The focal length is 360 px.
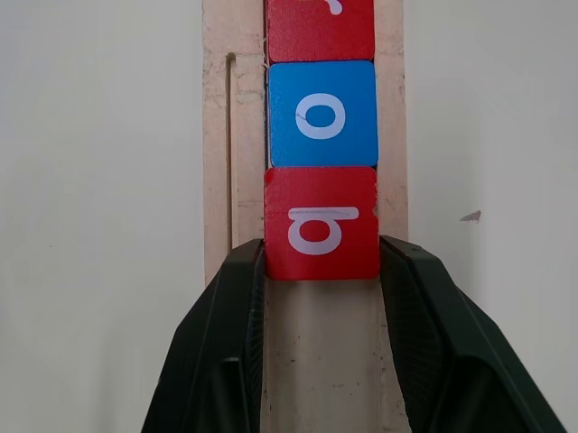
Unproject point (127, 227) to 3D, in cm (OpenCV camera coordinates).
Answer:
(-5.7, 0.4, 12.9)

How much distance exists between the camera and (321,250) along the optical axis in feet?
0.304

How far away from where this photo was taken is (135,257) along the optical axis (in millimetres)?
129

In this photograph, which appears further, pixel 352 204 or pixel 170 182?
pixel 170 182

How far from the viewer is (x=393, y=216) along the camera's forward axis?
0.115 metres

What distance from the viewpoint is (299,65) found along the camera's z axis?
0.322ft

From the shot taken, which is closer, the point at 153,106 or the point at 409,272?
the point at 409,272

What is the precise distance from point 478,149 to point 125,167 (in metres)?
0.129

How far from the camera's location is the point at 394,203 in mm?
116

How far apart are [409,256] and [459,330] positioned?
0.019m

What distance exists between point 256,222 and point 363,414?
0.206 feet

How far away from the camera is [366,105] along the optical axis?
0.097m

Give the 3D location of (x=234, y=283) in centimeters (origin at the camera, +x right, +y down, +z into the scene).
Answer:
(-1.0, 1.4, 7.2)

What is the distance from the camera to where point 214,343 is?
0.062 m

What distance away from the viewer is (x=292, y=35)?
0.332ft

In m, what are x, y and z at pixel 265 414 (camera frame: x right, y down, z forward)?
(-0.005, 0.056, 0.100)

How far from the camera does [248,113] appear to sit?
4.16 inches

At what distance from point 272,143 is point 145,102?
2.25 inches

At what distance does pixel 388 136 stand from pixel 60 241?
0.123 m

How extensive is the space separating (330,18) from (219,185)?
0.057 metres
